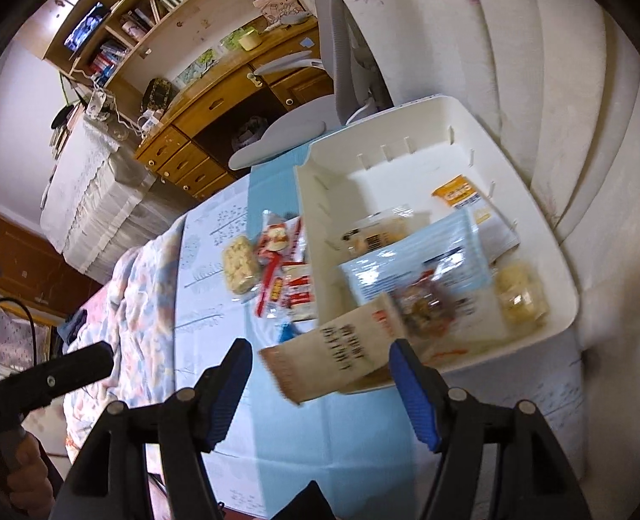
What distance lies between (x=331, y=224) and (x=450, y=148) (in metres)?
0.228

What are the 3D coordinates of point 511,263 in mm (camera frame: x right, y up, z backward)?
(233, -1, -253)

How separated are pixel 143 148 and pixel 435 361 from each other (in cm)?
161.0

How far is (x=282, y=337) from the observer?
0.358m

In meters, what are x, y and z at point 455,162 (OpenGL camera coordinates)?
(0.204, 0.150, -0.334)

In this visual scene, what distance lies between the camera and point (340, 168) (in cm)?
39.5

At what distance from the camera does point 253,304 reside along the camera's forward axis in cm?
40.9

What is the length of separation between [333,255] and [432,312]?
0.148 meters

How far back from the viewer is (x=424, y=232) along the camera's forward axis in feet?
0.800

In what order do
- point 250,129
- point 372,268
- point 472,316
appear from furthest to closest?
1. point 250,129
2. point 372,268
3. point 472,316

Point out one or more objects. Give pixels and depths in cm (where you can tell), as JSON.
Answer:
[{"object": "clear nut pack", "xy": [425, 308]}, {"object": "brown packet", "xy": [336, 360], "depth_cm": 21.4}, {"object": "pale blue pack", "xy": [413, 258], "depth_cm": 24.6}, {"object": "orange oat pack", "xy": [460, 194], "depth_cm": 29.6}, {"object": "white bin", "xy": [307, 237], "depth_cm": 29.0}]

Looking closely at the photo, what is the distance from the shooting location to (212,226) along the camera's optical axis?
0.544 metres

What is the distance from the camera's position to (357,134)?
0.342 meters

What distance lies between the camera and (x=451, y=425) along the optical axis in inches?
2.33

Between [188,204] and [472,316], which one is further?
[188,204]

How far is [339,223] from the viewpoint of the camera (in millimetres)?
380

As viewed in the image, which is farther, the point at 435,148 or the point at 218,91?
the point at 218,91

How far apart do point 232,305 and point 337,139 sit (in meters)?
0.320
